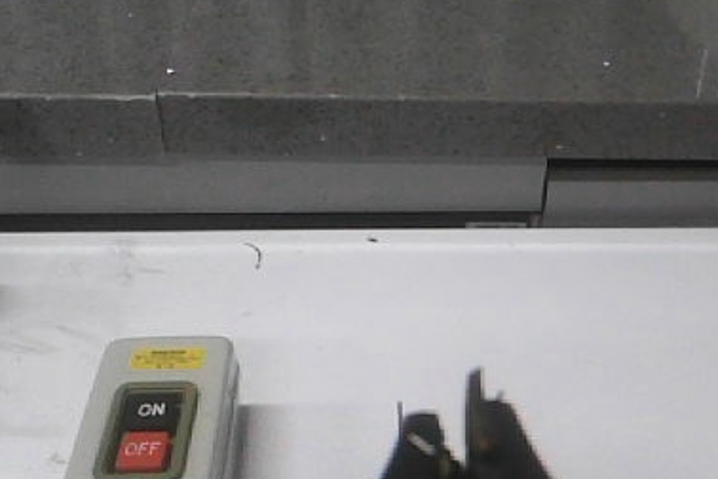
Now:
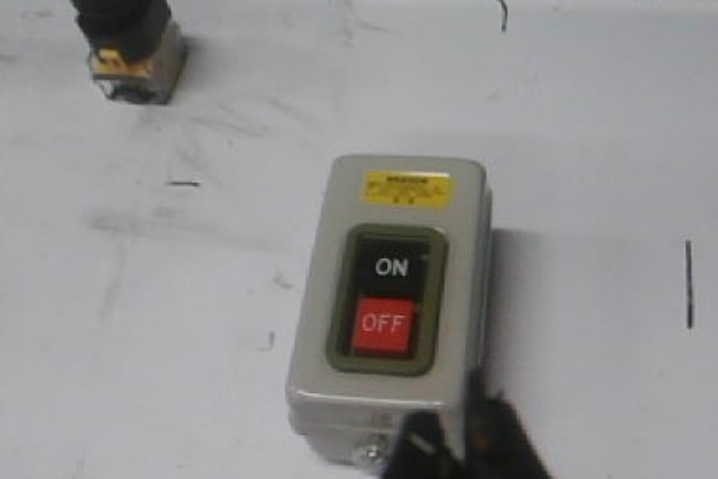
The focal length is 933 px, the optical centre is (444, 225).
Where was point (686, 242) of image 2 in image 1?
[398, 402]
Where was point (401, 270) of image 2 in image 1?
[159, 411]
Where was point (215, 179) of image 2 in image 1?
[2, 387]
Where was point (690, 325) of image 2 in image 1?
hidden
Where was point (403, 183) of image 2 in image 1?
[165, 355]
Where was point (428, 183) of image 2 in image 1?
[186, 353]
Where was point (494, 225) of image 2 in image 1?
[243, 397]
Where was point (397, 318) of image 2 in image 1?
[155, 444]
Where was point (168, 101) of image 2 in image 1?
out of view
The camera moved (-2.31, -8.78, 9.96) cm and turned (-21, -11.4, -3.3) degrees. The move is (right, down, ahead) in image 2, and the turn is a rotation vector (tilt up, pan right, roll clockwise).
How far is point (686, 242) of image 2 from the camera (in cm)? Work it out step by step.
In image 1: (398, 402)
Lens distortion: small
With the camera's turn undone = (398, 402) rotated by (21, 11.4, 3.3) degrees = (586, 58)
Parallax in y = 58 − 242 = -184 px
Pixels from centre = 58 − 225 = -167 px
Depth = (focal length × move down − pixels from centre × move ahead) ÷ parallax = (933 × (-8.78) − (-167) × 9.96) ÷ (-184) = (-8191.74 − (-1663.32)) ÷ (-184) = -6528.42 ÷ (-184) = 35.5 cm
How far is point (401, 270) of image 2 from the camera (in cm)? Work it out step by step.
In image 1: (159, 411)
Lens distortion: small
With the camera's turn undone = (159, 411) rotated by (21, 11.4, 3.3) degrees = (355, 53)
Parallax in y = 53 − 270 = -217 px
Pixels from centre = 53 − 225 = -172 px
Depth = (focal length × move down − pixels from centre × move ahead) ÷ parallax = (933 × (-8.78) − (-172) × 9.96) ÷ (-217) = (-8191.74 − (-1713.12)) ÷ (-217) = -6478.62 ÷ (-217) = 29.9 cm
